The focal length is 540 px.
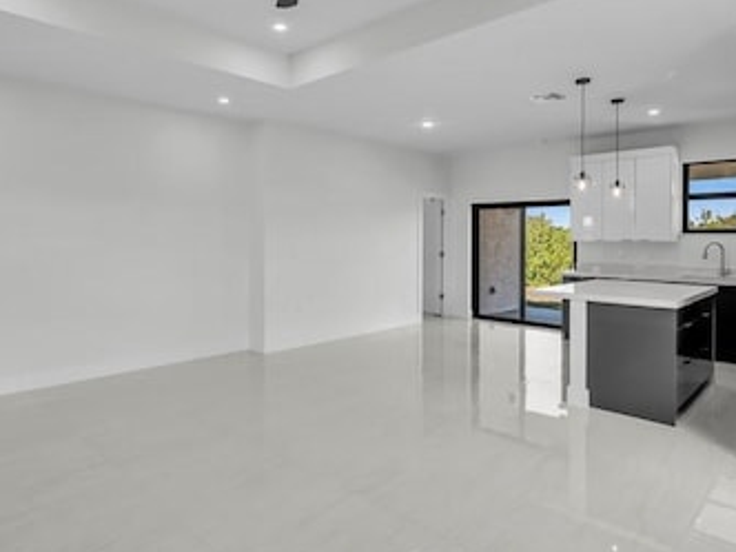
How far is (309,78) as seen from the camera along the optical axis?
465 centimetres

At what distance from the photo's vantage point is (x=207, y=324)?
20.3ft

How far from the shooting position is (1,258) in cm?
459

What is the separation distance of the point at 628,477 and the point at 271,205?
4.55 m

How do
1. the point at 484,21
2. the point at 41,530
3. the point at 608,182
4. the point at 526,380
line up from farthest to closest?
the point at 608,182
the point at 526,380
the point at 484,21
the point at 41,530

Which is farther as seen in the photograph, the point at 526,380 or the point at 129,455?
the point at 526,380

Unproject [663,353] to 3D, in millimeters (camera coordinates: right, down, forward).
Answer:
(2178, 551, 4133)

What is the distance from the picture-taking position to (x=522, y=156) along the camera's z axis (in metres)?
8.17

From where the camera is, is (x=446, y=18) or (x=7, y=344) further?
(x=7, y=344)

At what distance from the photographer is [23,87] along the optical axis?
15.1 ft

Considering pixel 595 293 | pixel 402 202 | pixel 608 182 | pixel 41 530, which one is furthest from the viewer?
pixel 402 202

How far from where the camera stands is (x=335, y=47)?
14.4 feet

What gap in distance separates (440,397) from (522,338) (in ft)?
10.1

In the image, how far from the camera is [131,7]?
3.75 metres

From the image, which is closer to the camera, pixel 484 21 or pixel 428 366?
pixel 484 21

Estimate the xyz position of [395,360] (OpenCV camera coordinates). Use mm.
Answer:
(296, 904, 6119)

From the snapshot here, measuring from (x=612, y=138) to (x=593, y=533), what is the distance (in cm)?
604

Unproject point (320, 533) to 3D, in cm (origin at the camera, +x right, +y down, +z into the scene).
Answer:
(-23, 118, 261)

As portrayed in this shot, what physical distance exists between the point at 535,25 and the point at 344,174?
410cm

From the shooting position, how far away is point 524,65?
4.25 meters

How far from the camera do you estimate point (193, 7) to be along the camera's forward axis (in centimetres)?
378

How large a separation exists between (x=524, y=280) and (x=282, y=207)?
4467 millimetres

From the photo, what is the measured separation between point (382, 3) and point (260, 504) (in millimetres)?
3276
